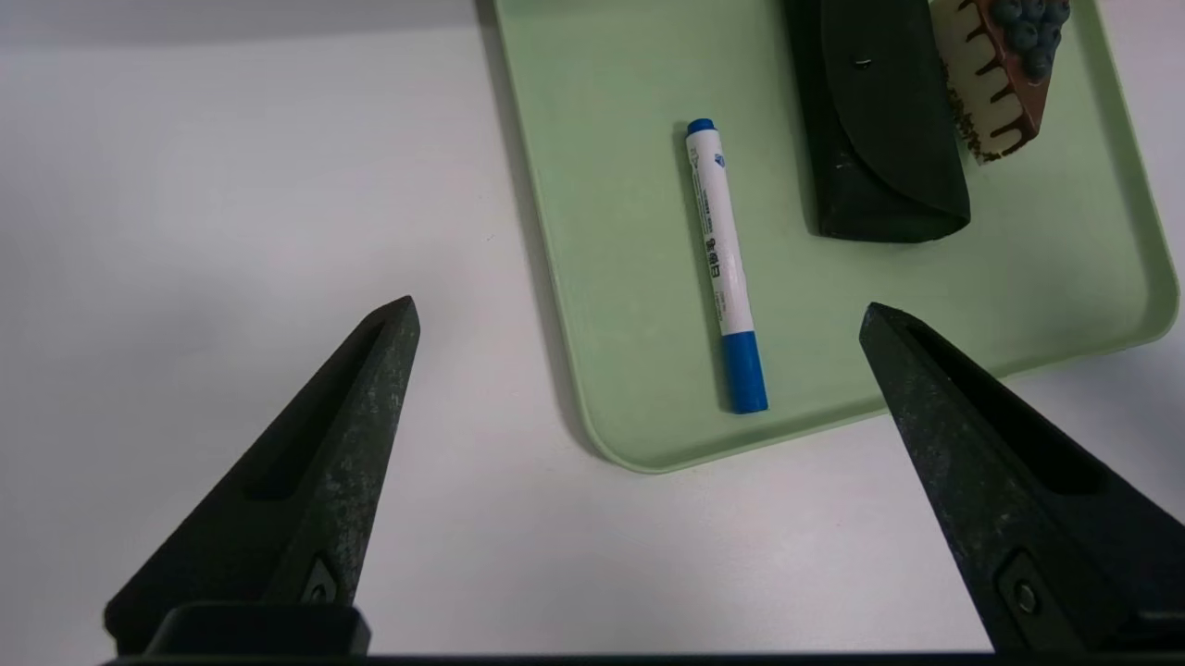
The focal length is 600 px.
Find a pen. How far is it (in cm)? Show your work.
Pixel: (726, 264)
Edge pixels: (701, 118), (750, 412)
Size in the image = √((750 − 701)² + (412 − 118)²) = 298 px
True size ≈ 14.3 cm
Depth = focal length × true size / size in the image = 600 × 14.3 / 298 = 28.8 cm
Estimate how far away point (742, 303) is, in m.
0.281
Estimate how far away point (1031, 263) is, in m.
0.347
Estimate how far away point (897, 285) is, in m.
0.322
